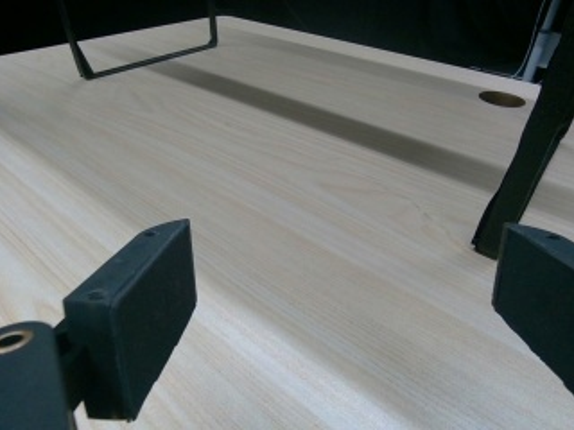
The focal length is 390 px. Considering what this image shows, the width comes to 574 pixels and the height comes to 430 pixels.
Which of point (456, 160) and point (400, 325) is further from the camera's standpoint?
point (456, 160)

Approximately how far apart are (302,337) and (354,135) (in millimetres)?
254

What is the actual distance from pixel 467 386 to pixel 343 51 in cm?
61.7

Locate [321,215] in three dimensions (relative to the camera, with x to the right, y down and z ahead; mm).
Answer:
(28, 1, 308)

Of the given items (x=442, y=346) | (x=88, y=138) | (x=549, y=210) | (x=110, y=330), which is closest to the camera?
(x=110, y=330)

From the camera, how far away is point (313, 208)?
1.034 ft

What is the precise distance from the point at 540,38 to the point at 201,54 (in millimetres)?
1655

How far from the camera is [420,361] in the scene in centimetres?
20.7

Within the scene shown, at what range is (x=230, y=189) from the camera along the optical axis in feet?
1.115

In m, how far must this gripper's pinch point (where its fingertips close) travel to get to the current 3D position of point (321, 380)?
0.119

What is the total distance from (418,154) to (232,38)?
1.779ft

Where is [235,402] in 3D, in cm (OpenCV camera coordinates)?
(-2.5, 9.3, 19.3)

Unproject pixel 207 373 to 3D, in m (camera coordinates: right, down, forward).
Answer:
(-0.042, 0.083, 0.207)

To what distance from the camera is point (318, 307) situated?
238 mm

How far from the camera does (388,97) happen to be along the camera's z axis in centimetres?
49.6

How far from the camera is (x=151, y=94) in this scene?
0.526 m

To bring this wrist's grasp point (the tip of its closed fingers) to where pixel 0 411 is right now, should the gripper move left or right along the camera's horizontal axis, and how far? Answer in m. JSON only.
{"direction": "left", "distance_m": 0.049}

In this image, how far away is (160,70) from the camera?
60.9cm

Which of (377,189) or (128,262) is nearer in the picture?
(128,262)

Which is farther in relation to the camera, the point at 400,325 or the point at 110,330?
the point at 400,325

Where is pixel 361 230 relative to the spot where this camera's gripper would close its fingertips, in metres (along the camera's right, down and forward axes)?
(0.042, 0.005, 0.181)

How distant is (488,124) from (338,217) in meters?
0.245

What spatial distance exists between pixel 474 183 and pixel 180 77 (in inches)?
17.15

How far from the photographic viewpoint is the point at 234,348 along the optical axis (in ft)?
0.715

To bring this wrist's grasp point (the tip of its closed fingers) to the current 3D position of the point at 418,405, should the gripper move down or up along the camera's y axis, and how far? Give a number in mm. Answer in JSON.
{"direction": "down", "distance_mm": 88}

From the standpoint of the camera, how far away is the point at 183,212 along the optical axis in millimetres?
318

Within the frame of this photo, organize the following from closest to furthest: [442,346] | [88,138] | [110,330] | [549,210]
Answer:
[110,330] < [442,346] < [549,210] < [88,138]
